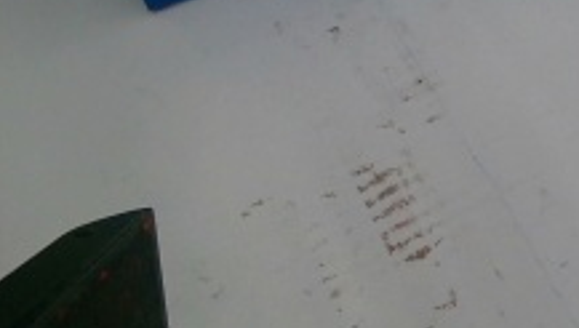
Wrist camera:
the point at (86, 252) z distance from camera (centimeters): 8
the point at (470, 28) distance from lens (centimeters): 41
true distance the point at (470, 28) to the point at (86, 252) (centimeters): 38
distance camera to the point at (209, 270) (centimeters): 35
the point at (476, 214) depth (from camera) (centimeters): 34
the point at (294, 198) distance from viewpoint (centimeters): 37
